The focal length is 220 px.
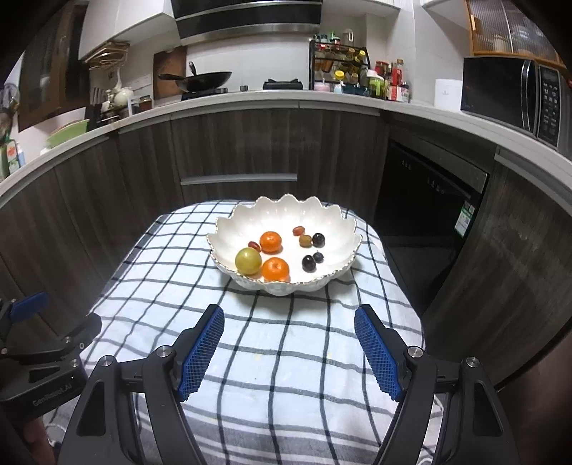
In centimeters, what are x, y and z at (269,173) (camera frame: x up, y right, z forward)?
(34.2, -9.0, 98.4)

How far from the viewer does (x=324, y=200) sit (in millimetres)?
1068

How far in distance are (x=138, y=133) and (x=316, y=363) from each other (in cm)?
120.4

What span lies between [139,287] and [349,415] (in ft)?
1.372

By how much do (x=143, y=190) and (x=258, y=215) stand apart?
0.924 m

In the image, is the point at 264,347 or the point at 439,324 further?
the point at 439,324

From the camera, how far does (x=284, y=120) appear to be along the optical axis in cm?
82.8

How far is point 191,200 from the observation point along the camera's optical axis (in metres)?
1.056

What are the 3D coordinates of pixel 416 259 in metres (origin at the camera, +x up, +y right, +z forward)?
(-0.046, 0.446, 0.678)

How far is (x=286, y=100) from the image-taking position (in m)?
0.773

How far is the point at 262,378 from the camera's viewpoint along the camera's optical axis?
0.808 ft

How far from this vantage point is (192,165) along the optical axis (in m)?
0.944

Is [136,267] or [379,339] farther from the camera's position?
[136,267]

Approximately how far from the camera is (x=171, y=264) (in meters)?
0.420

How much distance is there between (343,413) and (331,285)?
0.220 m

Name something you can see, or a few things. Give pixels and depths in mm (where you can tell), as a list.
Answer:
- white scalloped bowl (340, 222): 452 mm
- checked cloth (286, 340): 295 mm
- microwave (511, 97)
- wok (204, 79): 847 mm
- green-yellow round fruit (247, 261): 369 mm

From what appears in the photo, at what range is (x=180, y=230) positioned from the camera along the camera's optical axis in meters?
0.519

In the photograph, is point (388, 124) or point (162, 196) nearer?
point (388, 124)
